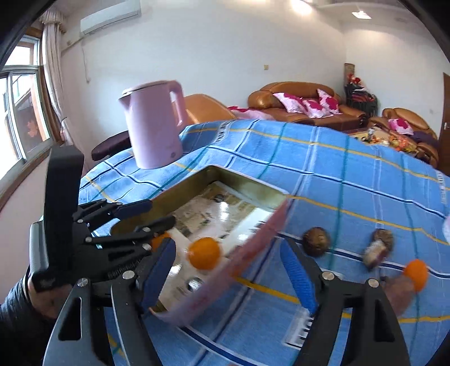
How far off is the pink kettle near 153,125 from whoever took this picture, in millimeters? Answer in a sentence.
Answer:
The camera sees the pink kettle near 153,125 at a depth of 357 mm.
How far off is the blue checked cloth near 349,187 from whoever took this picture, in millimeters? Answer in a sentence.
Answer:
The camera sees the blue checked cloth near 349,187 at a depth of 261 mm.
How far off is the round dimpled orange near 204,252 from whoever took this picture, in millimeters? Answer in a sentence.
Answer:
The camera sees the round dimpled orange near 204,252 at a depth of 175 mm.
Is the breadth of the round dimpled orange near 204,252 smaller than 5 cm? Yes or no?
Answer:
Yes.
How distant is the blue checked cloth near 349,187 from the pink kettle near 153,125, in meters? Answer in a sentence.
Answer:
Measured in 3D, the distance from the pink kettle near 153,125 to the blue checked cloth near 349,187 is 0.43 m.
